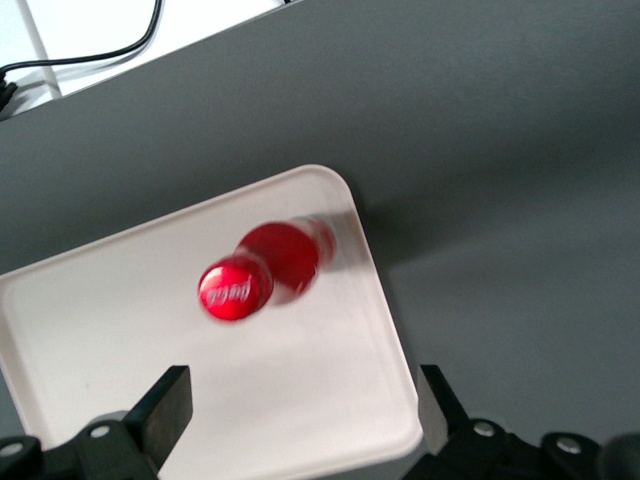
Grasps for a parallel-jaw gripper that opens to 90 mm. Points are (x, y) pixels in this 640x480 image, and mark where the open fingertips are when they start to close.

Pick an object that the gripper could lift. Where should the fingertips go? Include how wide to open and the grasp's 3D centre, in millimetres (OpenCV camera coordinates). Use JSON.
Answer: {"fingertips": [[225, 342], [277, 207]], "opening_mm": 70, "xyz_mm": [-35, 17, 181]}

